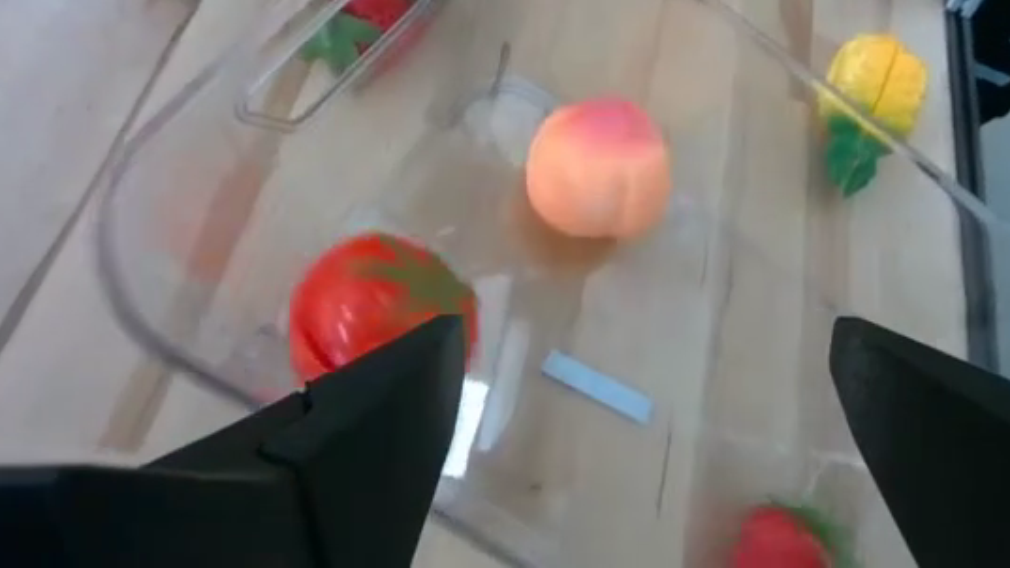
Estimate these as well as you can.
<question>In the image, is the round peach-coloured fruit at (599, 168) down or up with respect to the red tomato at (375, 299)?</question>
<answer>up</answer>
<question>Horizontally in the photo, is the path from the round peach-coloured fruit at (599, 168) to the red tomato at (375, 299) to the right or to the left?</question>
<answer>left</answer>
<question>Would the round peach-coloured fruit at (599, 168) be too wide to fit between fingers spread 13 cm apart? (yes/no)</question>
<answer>no</answer>
